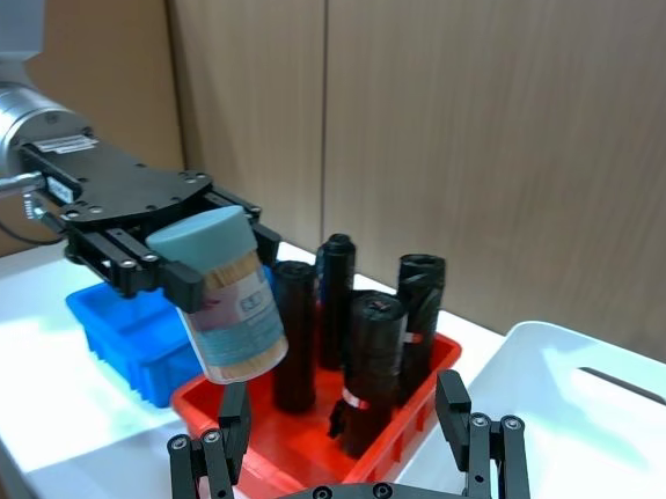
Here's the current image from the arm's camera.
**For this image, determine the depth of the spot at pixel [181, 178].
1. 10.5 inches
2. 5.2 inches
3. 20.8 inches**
1

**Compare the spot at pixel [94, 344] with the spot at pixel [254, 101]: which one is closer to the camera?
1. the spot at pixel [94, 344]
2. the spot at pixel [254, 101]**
1

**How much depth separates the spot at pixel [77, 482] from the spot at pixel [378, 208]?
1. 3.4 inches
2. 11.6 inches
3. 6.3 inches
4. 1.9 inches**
2

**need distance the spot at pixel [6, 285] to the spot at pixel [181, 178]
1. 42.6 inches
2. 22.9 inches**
2

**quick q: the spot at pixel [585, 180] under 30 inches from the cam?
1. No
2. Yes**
2

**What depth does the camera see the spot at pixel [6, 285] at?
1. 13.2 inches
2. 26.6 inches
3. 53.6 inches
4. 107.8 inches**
2

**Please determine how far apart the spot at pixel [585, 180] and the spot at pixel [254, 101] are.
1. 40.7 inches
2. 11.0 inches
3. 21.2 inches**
3

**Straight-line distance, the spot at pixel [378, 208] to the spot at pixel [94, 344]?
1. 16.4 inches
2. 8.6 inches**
1

